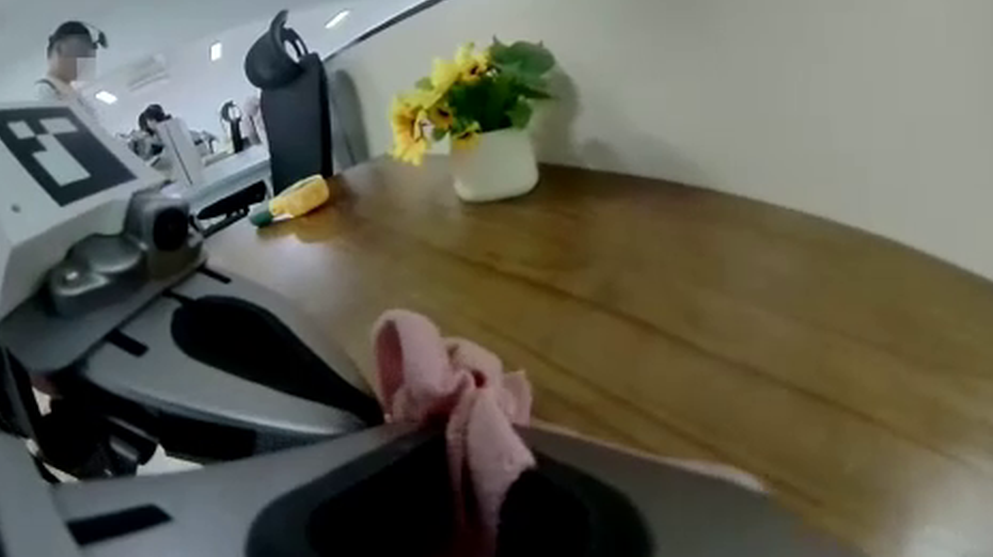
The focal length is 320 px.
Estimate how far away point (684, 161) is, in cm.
30.4
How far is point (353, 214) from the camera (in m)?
0.432
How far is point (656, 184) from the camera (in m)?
0.325
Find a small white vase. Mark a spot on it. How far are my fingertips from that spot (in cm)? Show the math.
Where the fingertips would meet: pixel (445, 408), depth ~ 10.7 cm
Small white vase: pixel (496, 167), depth ~ 34.8 cm
Ahead = object depth - fingertip depth = 34.8 - 10.7 = 24.1 cm
Right of the fingertips ~ 4.1 cm
Down from the fingertips ~ -15.2 cm
Total distance = sqrt(ahead**2 + right**2 + down**2) = sqrt(24.1**2 + 4.1**2 + (-15.2)**2) = 28.8 cm
